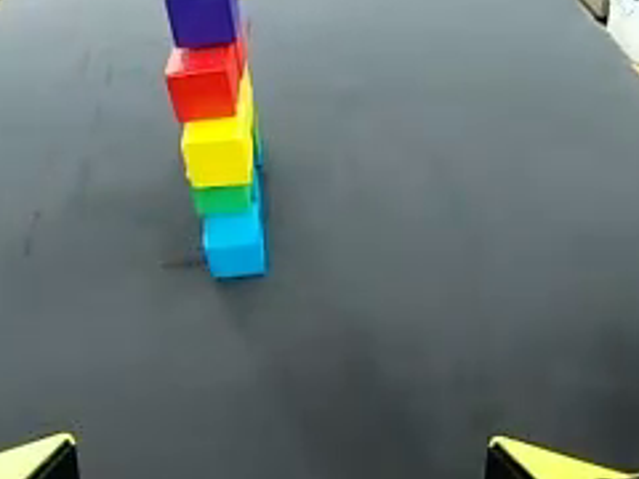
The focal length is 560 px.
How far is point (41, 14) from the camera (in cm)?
60.1
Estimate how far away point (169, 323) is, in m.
0.307
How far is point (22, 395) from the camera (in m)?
0.286
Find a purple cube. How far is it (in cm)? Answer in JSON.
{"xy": [203, 3], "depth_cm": 24.4}
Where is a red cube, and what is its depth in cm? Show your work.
Position in the image: (203, 75)
Endpoints: (169, 87), (240, 78)
Size in pixels = sqrt((240 - 169)^2 + (87 - 78)^2) = 72 px
Real size ≈ 3.4 cm
Distance from the camera = focal length * real size / size in pixels = 560 * 3.4 / 72 = 26.4 cm
